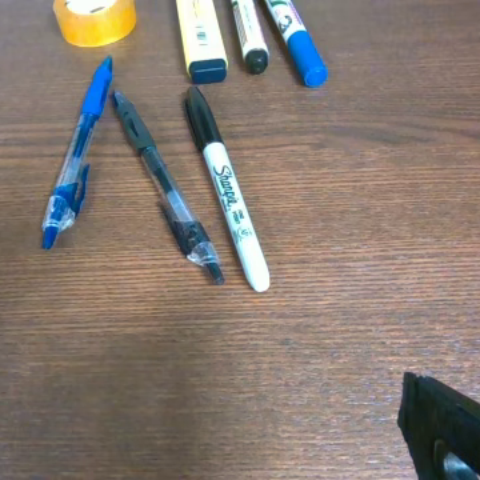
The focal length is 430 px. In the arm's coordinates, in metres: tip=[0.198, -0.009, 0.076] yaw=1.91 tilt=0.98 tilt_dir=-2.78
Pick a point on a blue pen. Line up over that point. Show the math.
Blue pen: at (78, 147)
Going straight down, the gripper lands at: (203, 443)
Offset right in the picture: about -0.069 m
Offset up in the picture: about 0.152 m
Picture right, in the arm's axes = (cos(yaw), sin(yaw)) = (cos(1.91), sin(1.91)) = (-0.333, 0.943)
Picture up, in the arm's axes = (-sin(yaw), cos(yaw)) = (-0.943, -0.333)
Move = offset right * picture right + offset up * picture up = -0.069 * (-0.333, 0.943) + 0.152 * (-0.943, -0.333) = (-0.120, -0.116) m
Goal = tip + move = (0.198, -0.009) + (-0.120, -0.116) = (0.078, -0.125) m
Distance to move = sqrt((-0.120)^2 + (-0.116)^2) = 0.167 m
Lined up to begin with (within 0.02 m)? 0.167 >= 0.02, so no
